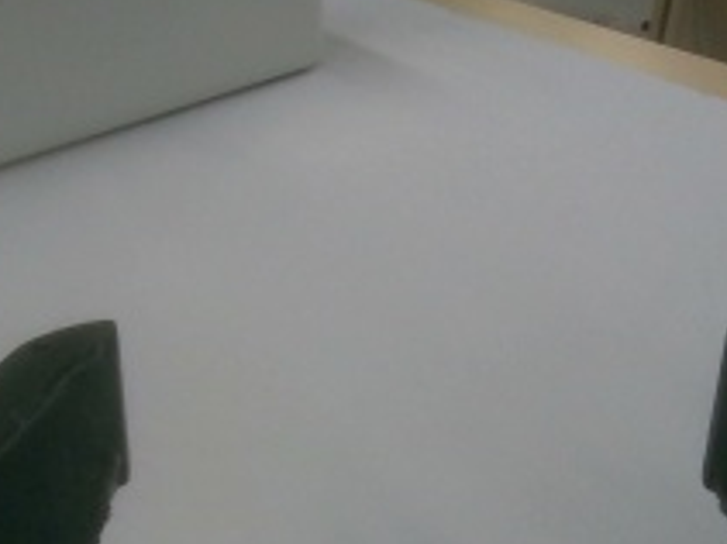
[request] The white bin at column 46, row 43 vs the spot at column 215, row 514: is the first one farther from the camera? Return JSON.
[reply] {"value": true}
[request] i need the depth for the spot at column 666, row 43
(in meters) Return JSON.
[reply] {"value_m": 1.826}
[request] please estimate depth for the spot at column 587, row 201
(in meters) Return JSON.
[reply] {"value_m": 0.347}
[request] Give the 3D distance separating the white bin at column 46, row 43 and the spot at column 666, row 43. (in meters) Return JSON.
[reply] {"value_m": 1.757}
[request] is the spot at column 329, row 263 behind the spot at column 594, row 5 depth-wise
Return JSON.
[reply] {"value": false}
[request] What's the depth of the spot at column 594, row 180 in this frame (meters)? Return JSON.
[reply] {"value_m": 0.361}
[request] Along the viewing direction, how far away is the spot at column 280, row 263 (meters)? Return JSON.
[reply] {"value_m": 0.316}
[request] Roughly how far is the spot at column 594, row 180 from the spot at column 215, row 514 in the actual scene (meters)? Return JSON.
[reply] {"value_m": 0.240}
